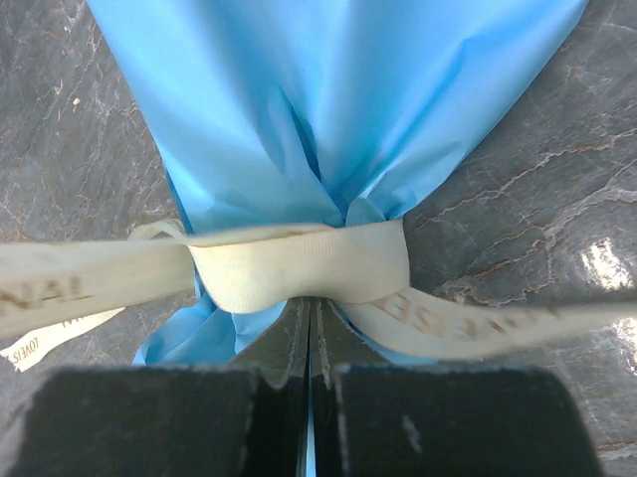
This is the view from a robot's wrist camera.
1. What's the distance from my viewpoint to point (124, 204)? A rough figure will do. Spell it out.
ten inches
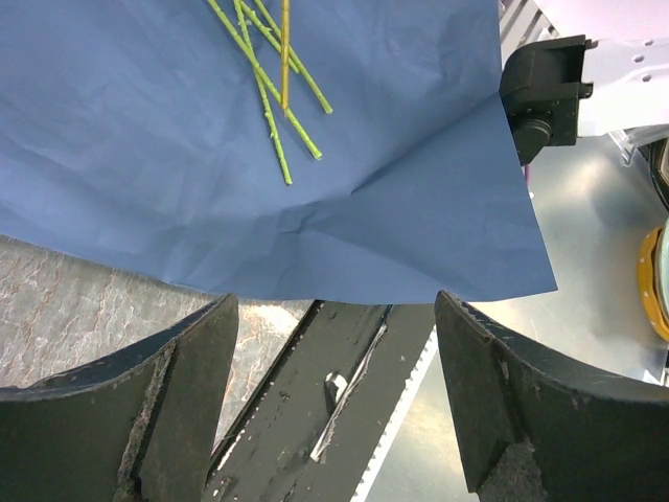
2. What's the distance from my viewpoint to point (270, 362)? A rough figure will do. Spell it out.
thirteen inches
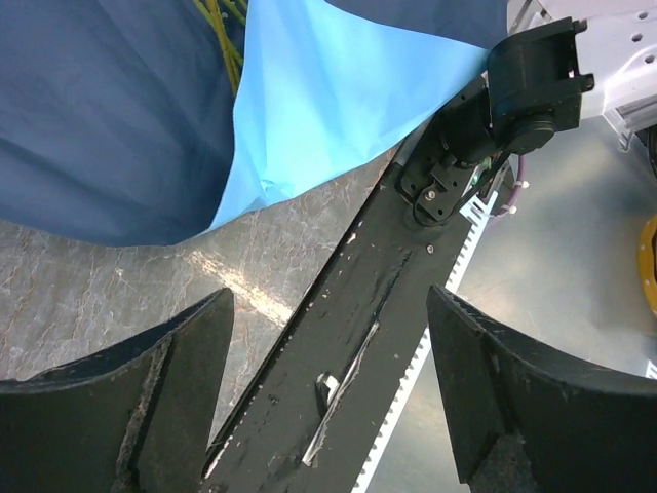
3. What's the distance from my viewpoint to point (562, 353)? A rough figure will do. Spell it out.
three inches
